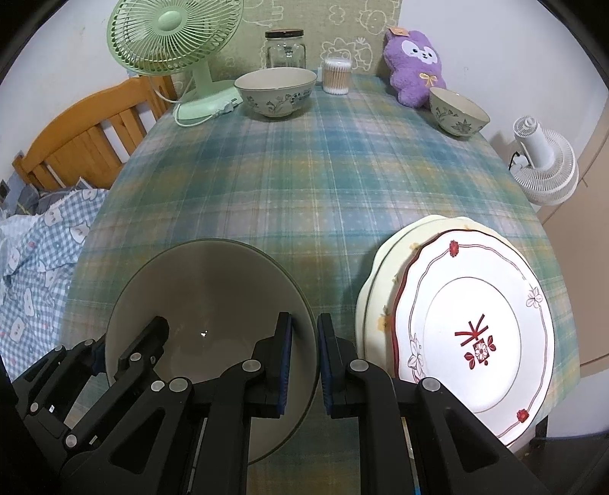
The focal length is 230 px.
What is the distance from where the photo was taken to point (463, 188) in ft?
0.842

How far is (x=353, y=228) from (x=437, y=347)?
0.436 ft

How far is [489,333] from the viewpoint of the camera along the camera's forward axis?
0.465ft

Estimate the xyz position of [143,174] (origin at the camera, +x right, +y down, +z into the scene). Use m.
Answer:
(-0.239, -0.130, 0.276)

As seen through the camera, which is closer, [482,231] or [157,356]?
[157,356]

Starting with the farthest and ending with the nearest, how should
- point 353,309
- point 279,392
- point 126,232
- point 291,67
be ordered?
point 291,67
point 126,232
point 353,309
point 279,392

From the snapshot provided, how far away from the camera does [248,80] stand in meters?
0.292

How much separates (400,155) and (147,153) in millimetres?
400

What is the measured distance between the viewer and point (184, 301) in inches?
5.74

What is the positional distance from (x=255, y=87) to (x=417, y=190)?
0.299 m

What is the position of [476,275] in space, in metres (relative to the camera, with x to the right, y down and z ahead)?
(0.150, 0.013, 0.162)

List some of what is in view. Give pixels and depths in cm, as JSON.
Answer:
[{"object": "table", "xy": [324, 182], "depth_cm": 25.1}]

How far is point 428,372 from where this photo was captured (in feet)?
0.433

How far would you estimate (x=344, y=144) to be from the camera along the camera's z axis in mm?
290

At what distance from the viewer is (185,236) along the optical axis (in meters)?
0.219

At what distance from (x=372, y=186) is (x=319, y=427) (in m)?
0.244

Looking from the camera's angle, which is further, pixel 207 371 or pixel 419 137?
pixel 419 137

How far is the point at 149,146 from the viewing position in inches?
12.36
